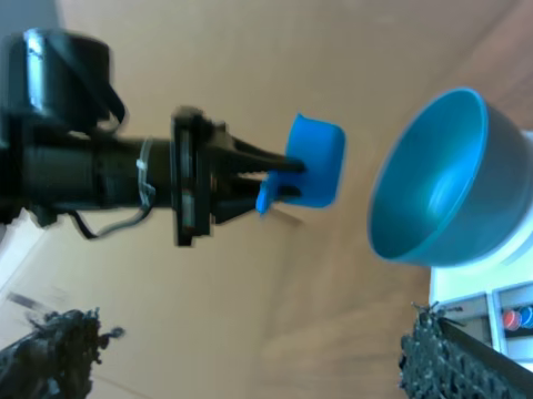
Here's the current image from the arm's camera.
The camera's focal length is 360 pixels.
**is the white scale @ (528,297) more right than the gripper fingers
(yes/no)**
Yes

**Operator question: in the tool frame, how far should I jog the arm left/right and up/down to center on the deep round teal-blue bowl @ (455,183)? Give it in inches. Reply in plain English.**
The alignment correction needed for the deep round teal-blue bowl @ (455,183) in the end effector's frame is 8.0 in right and 2.7 in down.

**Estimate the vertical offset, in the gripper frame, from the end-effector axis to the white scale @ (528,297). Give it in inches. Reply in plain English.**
The TCP, moving up or down in the tool frame to center on the white scale @ (528,297), needs to go 4.1 in down.

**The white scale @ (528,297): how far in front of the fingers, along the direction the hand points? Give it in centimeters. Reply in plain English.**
The fingertips would draw even with the white scale @ (528,297) after a forward move of 13.6 cm.

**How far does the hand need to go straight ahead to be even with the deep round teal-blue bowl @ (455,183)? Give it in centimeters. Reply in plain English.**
The deep round teal-blue bowl @ (455,183) lies ahead of the gripper tips, along the gripper axis, by 27.2 cm.

